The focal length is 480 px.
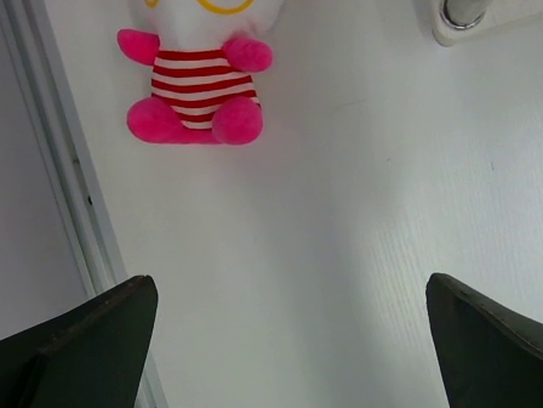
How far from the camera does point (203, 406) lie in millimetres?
463

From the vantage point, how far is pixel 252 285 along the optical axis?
1.450ft

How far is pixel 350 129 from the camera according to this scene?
412 mm

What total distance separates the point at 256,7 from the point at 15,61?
278mm

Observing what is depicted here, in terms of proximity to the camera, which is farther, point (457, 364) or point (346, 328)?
point (346, 328)

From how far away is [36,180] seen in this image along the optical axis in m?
0.48

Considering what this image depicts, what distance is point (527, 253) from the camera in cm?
39.4

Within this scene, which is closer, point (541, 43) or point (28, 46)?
point (541, 43)

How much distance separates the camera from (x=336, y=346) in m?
0.43

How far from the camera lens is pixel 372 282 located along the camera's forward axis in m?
0.42

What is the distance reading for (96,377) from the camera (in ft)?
0.34

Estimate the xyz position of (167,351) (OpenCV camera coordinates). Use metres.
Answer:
(-0.102, 0.146, 0.464)

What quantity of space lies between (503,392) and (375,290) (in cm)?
33.5

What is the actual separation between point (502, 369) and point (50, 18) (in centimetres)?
48.7

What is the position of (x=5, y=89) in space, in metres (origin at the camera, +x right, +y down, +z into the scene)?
(-0.260, -0.111, 0.473)

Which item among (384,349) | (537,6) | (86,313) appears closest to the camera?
(86,313)

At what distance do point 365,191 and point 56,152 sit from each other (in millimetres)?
314

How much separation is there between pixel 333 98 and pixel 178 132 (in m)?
0.14

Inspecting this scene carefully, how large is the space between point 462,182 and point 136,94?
0.993 ft

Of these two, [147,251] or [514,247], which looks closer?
[514,247]

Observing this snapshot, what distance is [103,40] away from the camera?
447 mm

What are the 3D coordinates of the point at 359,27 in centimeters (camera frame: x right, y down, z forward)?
(7.4, -14.8, 40.3)

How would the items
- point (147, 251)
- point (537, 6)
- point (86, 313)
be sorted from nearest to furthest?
point (86, 313), point (537, 6), point (147, 251)
